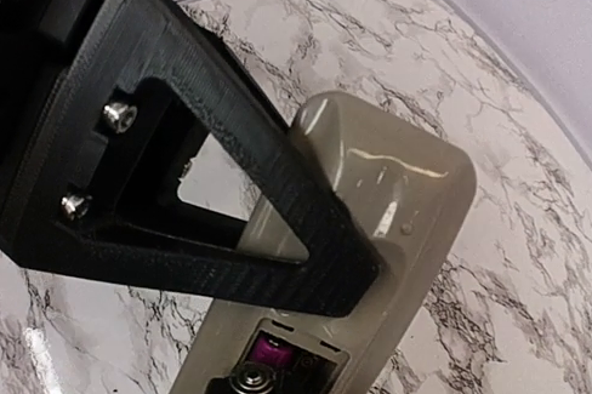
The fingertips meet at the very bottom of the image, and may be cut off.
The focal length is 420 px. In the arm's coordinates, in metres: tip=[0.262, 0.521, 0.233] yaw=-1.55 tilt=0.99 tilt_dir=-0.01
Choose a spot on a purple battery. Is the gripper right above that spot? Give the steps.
Purple battery: pixel (269, 352)
Spot straight below the gripper: (249, 391)
Offset right in the image ≈ 0.004 m
Offset up in the image ≈ 0.010 m
Image right, in the arm's axes = (cos(yaw), sin(yaw)) = (cos(-1.55), sin(-1.55)) = (0.021, -1.000)
Image up, in the arm's axes = (-sin(yaw), cos(yaw)) = (1.000, 0.021)
Move = offset right × image right + offset up × image up = 0.004 × (0.021, -1.000) + 0.010 × (1.000, 0.021) = (0.010, -0.004) m
New position = tip + move = (0.262, 0.521) + (0.010, -0.004) = (0.272, 0.517) m
Length of the move = √(0.010² + (-0.004)²) = 0.011 m
Lined up (within 0.02 m)? 0.011 < 0.02, so yes
